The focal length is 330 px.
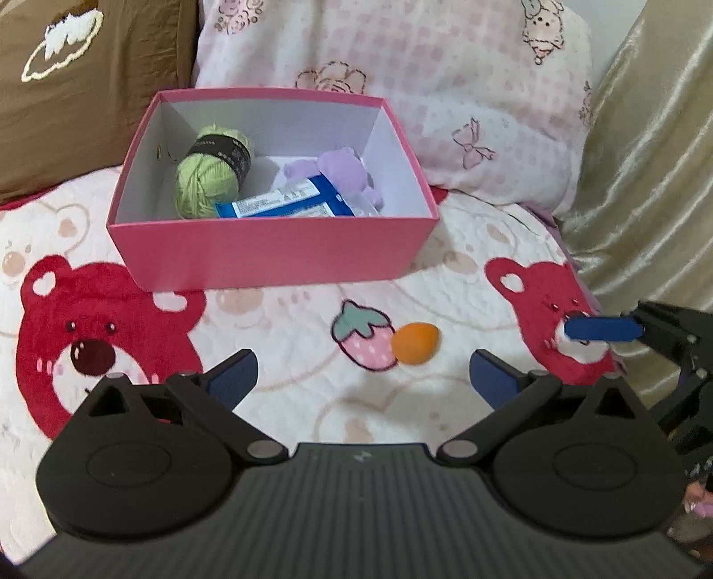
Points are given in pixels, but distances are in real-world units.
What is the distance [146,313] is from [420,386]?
0.892 feet

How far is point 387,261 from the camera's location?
0.33 m

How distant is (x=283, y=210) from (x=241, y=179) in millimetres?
72

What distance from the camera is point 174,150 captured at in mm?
360

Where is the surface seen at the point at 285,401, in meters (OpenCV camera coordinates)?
(-0.064, 0.109, 0.266)

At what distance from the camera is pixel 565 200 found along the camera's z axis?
0.50m

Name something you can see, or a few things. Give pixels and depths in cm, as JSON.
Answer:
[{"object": "pink box", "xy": [267, 258], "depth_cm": 28.1}, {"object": "purple plush toy", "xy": [345, 171], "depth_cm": 38.8}, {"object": "blue packet", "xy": [285, 203], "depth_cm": 31.9}, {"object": "bed", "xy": [290, 401], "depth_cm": 26.7}, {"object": "green yarn ball", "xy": [212, 171], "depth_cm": 29.9}]

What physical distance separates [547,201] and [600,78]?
0.47 meters

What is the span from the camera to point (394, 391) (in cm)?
29.3

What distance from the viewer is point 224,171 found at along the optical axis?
0.31 meters

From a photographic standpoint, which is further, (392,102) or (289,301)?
(392,102)

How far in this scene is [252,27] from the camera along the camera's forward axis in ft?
0.98

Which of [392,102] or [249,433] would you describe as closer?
[249,433]

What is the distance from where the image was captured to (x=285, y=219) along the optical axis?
241mm

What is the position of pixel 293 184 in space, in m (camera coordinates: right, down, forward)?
(-0.070, -0.095, 0.338)

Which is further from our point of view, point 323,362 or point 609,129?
point 609,129

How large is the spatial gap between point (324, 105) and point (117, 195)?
0.853 ft

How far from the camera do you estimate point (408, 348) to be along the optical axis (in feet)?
0.98
